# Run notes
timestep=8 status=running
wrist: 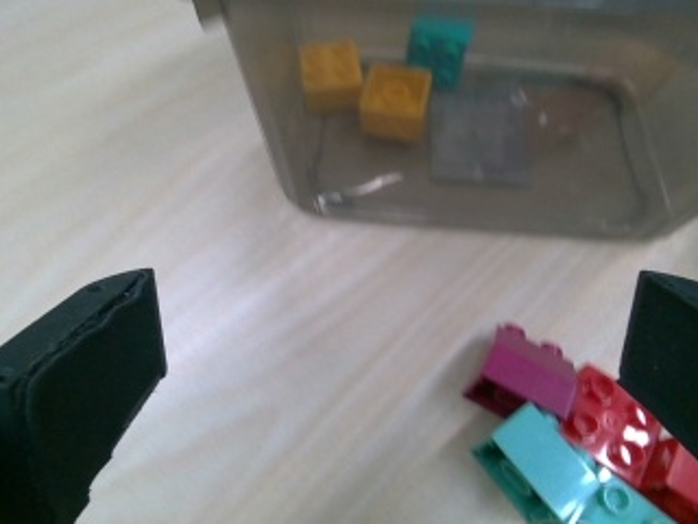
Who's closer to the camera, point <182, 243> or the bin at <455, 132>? bin at <455, 132>
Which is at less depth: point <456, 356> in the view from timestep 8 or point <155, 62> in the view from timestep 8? point <456, 356> in the view from timestep 8
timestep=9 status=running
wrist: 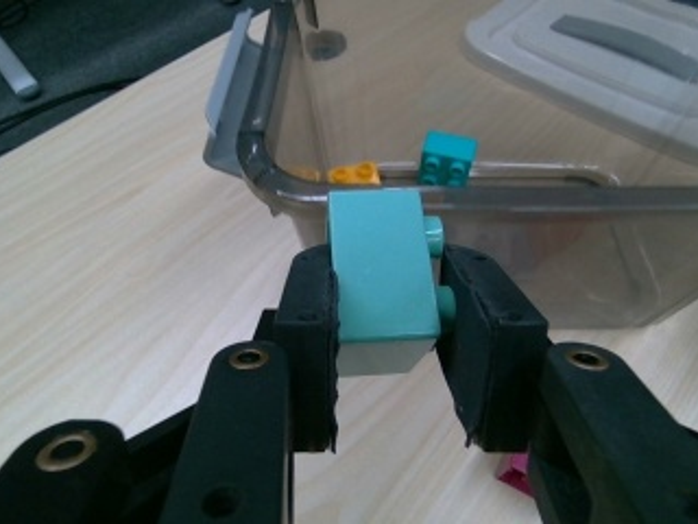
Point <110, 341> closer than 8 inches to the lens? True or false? False.
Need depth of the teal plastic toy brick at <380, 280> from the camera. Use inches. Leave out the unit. 3.8
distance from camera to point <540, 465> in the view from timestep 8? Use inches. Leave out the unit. 5.9
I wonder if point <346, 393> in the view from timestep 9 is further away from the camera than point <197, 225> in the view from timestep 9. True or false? False.
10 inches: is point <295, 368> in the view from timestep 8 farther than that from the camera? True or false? False.
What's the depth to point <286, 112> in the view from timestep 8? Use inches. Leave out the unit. 6.6
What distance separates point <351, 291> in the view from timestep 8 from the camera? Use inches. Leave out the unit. 8.5
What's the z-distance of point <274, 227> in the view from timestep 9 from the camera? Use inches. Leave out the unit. 12.4
